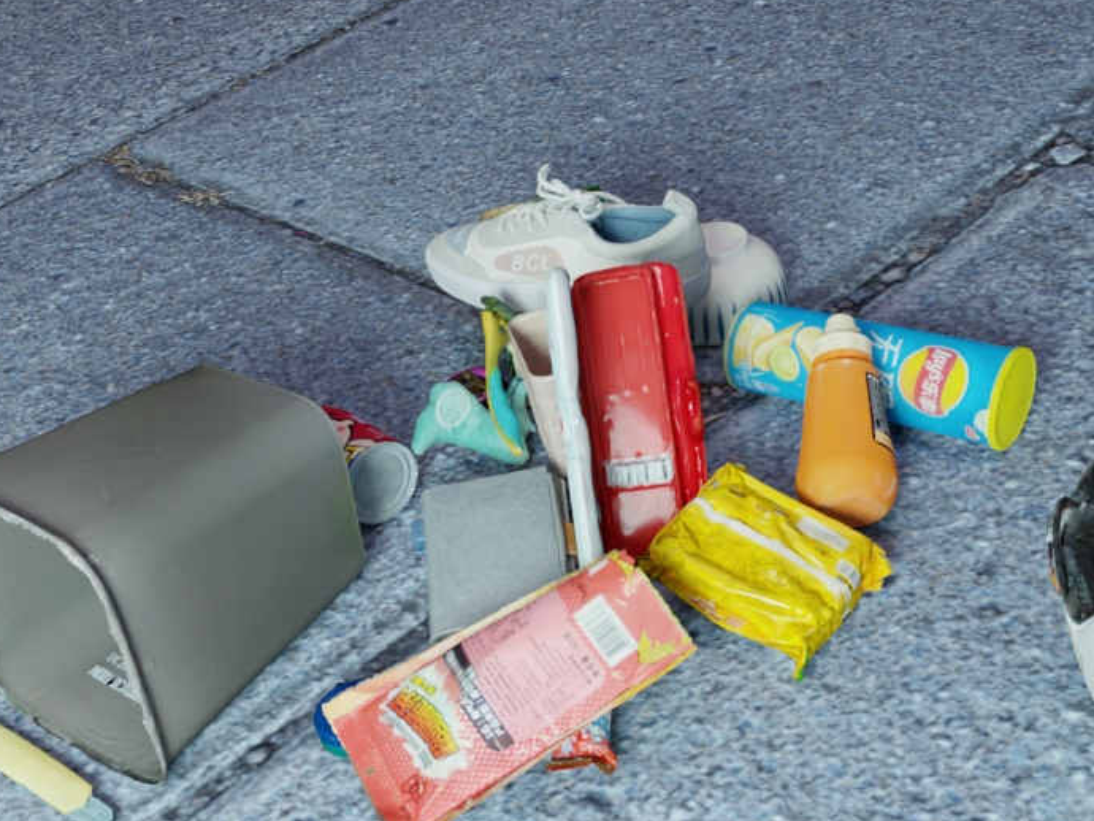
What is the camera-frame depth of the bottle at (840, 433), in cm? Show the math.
Edge pixels: (853, 318), (829, 515)
Real size across the line of sight ≈ 13.3 cm
Size in pixels = √((853 - 829)² + (515 - 318)²) = 198 px
Focal length ≈ 1450 px
Distance from the camera = focal length × real size / size in pixels = 1450 × 13.3 / 198 = 97.4 cm
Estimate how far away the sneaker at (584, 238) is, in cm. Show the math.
Edge pixels: (424, 251), (704, 238)
Real size across the line of sight ≈ 21.8 cm
Size in pixels = √((704 - 424)² + (251 - 238)²) = 280 px
Distance from the camera = focal length × real size / size in pixels = 1450 × 21.8 / 280 = 112.9 cm
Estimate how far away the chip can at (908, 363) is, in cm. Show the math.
Edge pixels: (722, 347), (1032, 402)
Real size across the line of sight ≈ 22.5 cm
Size in pixels = √((1032 - 722)² + (402 - 347)²) = 315 px
Distance from the camera = focal length × real size / size in pixels = 1450 × 22.5 / 315 = 103.6 cm
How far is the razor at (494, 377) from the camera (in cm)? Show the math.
Edge pixels: (488, 306), (515, 463)
Real size across the line of sight ≈ 11.9 cm
Size in pixels = √((515 - 488)² + (463 - 306)²) = 159 px
Distance from the camera = focal length × real size / size in pixels = 1450 × 11.9 / 159 = 108.5 cm
